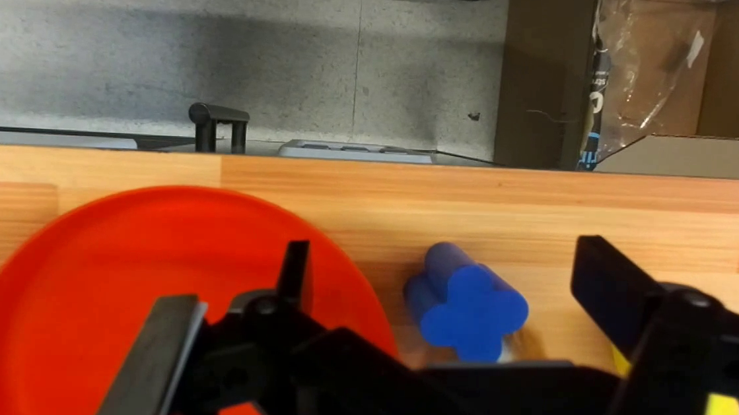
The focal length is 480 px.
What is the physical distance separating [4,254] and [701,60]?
99.0 cm

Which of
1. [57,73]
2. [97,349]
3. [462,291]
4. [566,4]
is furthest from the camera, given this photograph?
[57,73]

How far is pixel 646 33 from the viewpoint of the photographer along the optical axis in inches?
31.99

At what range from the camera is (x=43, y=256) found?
212mm

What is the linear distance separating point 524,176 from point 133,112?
748 millimetres

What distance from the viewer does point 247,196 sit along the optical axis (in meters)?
0.210

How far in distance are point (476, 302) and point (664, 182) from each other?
0.390ft

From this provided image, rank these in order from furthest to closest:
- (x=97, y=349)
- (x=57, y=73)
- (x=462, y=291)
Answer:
(x=57, y=73) > (x=97, y=349) > (x=462, y=291)

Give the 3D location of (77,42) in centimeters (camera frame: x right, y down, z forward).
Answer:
(-47.0, -26.6, 77.2)

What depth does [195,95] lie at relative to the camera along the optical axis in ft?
2.628

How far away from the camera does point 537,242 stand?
23.5 centimetres

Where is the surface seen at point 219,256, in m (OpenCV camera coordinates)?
(-0.070, 0.023, 0.224)

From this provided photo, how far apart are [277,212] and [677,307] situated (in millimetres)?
153

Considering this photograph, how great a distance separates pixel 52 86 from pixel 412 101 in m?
0.593

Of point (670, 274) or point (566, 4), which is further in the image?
point (566, 4)

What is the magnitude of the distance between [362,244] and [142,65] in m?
0.711

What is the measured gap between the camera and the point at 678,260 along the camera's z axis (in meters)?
0.241

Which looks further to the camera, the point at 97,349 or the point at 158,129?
the point at 158,129

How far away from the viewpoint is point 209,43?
787 mm

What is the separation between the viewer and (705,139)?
0.464 m

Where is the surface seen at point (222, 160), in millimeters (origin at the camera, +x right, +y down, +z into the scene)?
(-69, -22, 224)

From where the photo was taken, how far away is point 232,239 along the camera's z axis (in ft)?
0.732

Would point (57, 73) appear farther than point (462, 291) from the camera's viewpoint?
Yes
